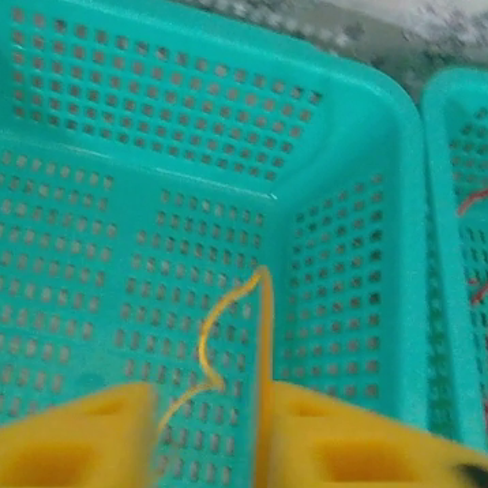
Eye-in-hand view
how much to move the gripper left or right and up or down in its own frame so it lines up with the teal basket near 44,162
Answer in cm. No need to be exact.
10 left; 4 down
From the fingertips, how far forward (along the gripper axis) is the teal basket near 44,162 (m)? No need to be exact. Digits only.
0.24
